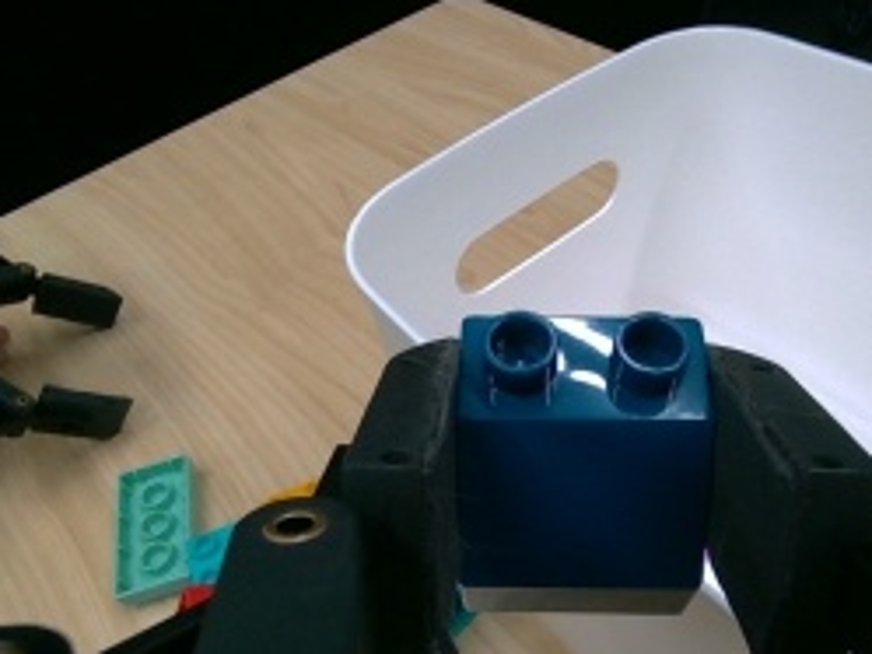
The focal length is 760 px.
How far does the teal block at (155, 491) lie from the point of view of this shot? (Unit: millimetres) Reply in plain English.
Seen from the camera, the teal block at (155, 491) lies at a depth of 341 mm.

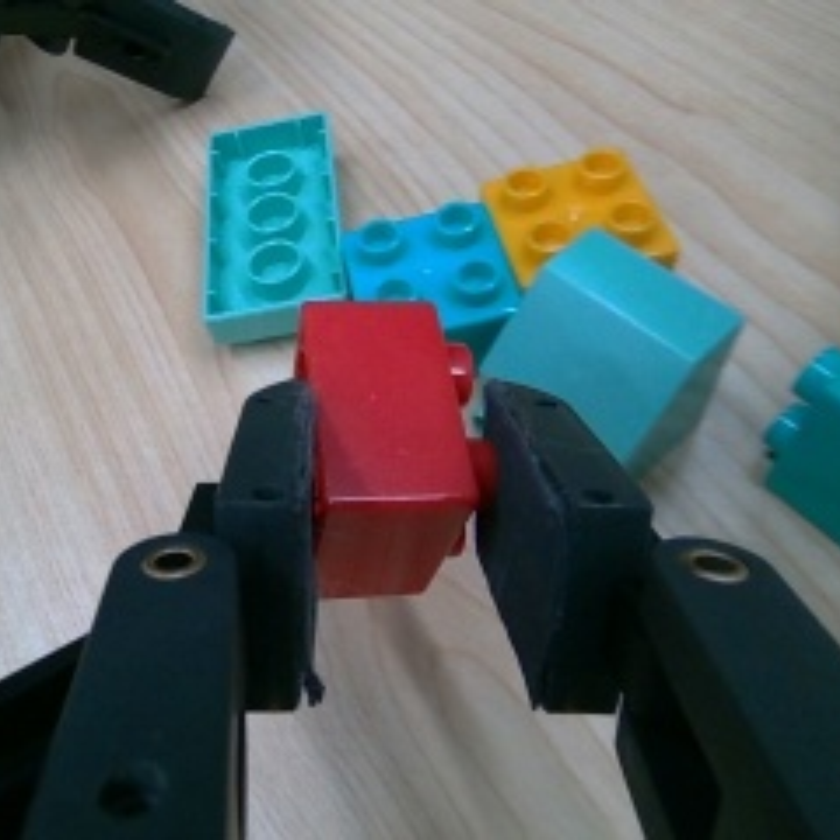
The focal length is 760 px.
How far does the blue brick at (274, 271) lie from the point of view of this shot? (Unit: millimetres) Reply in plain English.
Seen from the camera, the blue brick at (274, 271) lies at a depth of 176 mm.

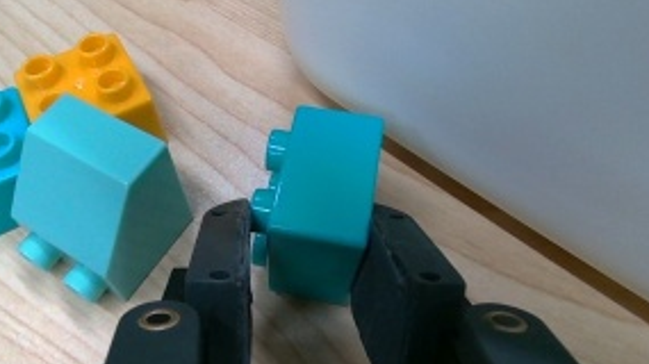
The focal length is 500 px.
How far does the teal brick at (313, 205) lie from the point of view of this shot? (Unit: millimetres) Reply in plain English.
Seen from the camera, the teal brick at (313, 205) lies at a depth of 88 mm.

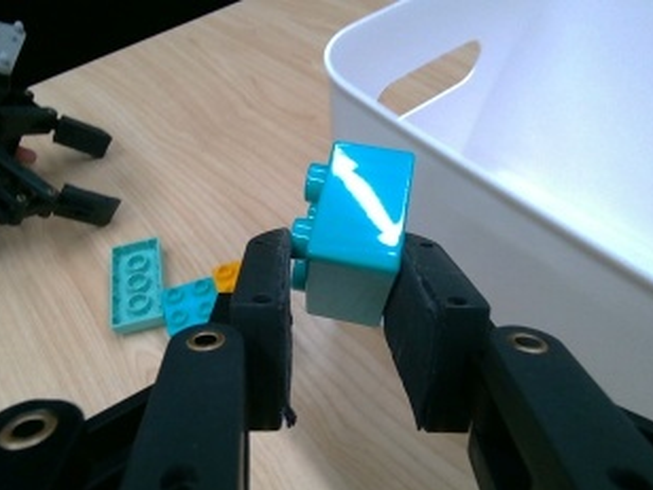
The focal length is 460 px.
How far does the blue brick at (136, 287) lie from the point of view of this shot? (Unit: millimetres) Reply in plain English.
Seen from the camera, the blue brick at (136, 287) lies at a depth of 285 mm.

